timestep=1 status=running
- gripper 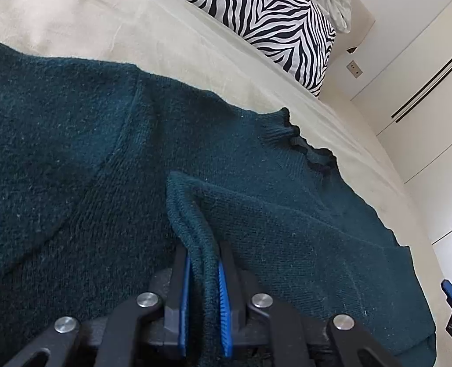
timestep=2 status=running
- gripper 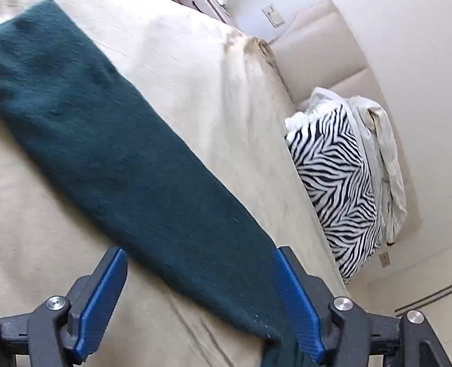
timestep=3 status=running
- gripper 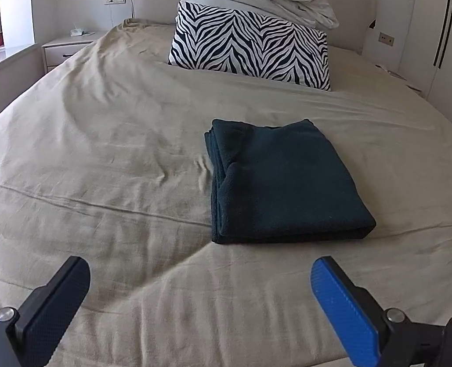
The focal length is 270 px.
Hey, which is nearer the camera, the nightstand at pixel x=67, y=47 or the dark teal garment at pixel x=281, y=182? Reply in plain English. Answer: The closer one is the dark teal garment.
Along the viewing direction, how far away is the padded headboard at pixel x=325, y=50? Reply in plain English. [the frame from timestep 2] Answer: The camera is 1546 mm from the padded headboard at pixel x=325, y=50.
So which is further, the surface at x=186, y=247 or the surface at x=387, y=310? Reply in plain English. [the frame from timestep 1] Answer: Farther: the surface at x=387, y=310
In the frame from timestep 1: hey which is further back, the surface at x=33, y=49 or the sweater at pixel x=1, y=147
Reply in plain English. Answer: The surface at x=33, y=49 is further.
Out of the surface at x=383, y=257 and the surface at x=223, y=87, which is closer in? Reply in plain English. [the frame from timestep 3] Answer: Closer: the surface at x=383, y=257
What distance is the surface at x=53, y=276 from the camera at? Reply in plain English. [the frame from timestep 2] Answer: About 105 mm.
